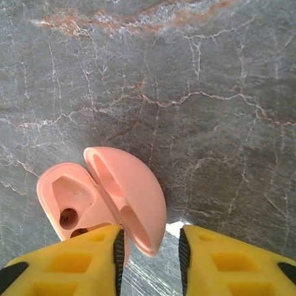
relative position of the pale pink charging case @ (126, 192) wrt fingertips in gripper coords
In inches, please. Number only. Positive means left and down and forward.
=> +0.3, -0.8, +0.0
